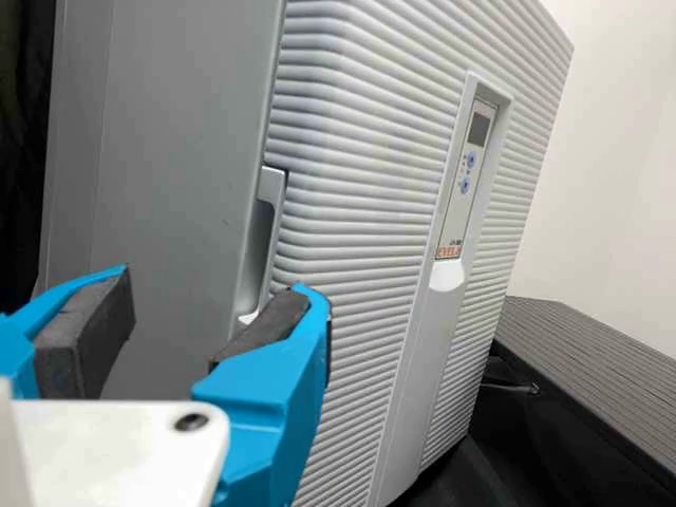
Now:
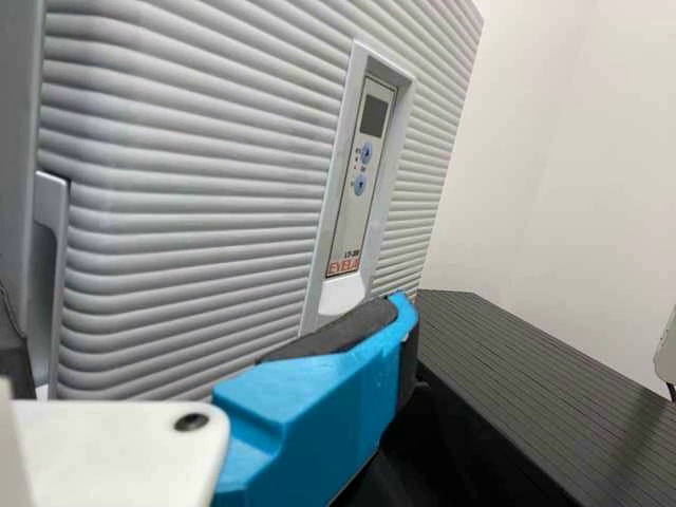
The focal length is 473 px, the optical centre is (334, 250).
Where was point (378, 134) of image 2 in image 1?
[481, 144]
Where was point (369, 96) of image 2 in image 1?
[476, 113]
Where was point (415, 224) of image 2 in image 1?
[508, 224]
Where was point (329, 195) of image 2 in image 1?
[442, 190]
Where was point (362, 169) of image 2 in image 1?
[467, 172]
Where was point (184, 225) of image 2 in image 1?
[349, 204]
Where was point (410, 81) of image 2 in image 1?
[509, 101]
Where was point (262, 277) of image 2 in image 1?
[392, 250]
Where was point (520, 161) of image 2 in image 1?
[610, 176]
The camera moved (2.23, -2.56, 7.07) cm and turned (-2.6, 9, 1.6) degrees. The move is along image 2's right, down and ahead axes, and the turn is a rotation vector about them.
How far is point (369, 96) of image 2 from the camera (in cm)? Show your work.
Match in image 1: (476, 113)
Lens distortion: small
Corrected for the turn = (476, 113) rotated by (2.6, -9, -1.6) degrees = (395, 92)
Shift in x = 395 - 369 = 26 px
Pixels from centre = 395 - 334 = 61 px
Depth = (focal length * move right - pixels from centre * move ahead) / shift = (473 * 2.23 - 61 * 7.07) / 26 = (1054.79 - 431.27) / 26 = 623.52 / 26 = 24.0 cm
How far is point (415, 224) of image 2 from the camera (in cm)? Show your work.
Match in image 1: (508, 224)
Lens distortion: small
Corrected for the turn = (508, 224) rotated by (2.6, -9, -1.6) degrees = (427, 200)
Shift in y = 200 - 224 = -24 px
Pixels from centre = 200 - 250 = -50 px
Depth = (focal length * move down - pixels from centre * move ahead) / shift = (473 * (-2.56) - (-50) * 7.07) / (-24) = (-1210.88 - (-353.5)) / (-24) = -857.38 / (-24) = 35.7 cm
